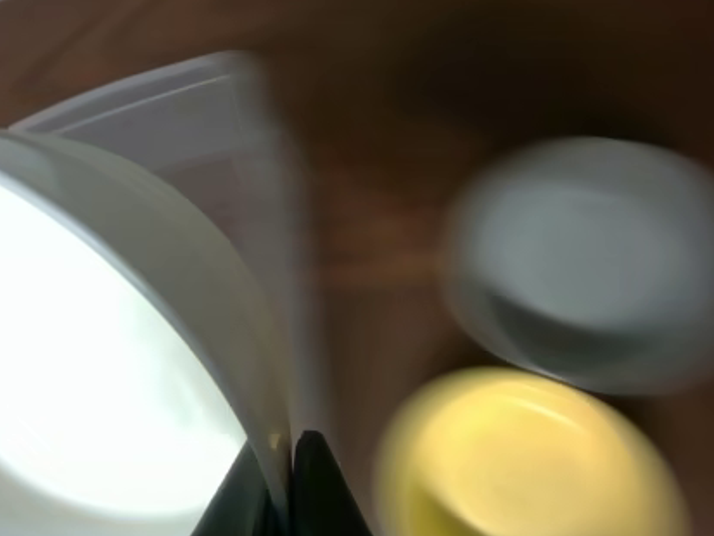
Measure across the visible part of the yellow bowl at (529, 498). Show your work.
Actual size ≈ 14.8 cm
Opposite edges: (376, 477), (671, 477)
Size in pixels = 671 - 376 = 295 px
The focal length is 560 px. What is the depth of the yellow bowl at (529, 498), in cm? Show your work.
Distance = focal length · actual size / size in pixels = 560 · 14.8 / 295 = 28.1 cm
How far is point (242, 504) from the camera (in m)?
0.072
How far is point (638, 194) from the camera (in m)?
0.295
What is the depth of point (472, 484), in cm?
30.6
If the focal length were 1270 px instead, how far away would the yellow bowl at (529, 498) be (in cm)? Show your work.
Distance = focal length · actual size / size in pixels = 1270 · 14.8 / 295 = 63.7 cm
